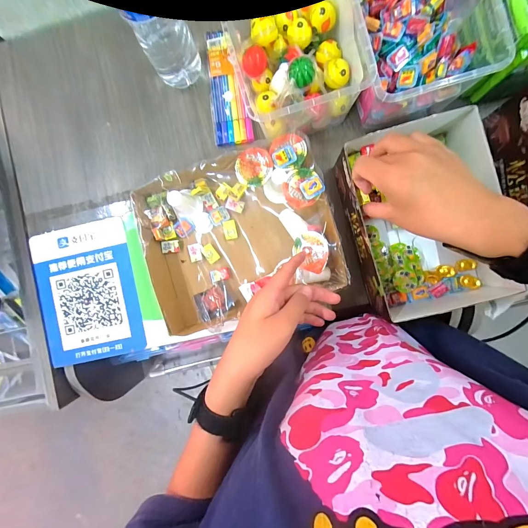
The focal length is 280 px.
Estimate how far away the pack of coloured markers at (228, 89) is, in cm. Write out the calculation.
Edge pixels: (220, 30), (235, 145)
Actual size: about 16.3 cm
Size in the image = sqrt((235 - 220)^2 + (145 - 30)^2) = 116 px
Distance = focal length * actual size / size in the image = 280 * 16.3 / 116 = 39.3 cm
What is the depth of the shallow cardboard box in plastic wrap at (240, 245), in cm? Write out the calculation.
Edge pixels: (146, 262), (330, 206)
Actual size: about 25.5 cm
Size in the image = sqrt((330 - 146)^2 + (262 - 206)^2) = 192 px
Distance = focal length * actual size / size in the image = 280 * 25.5 / 192 = 37.2 cm
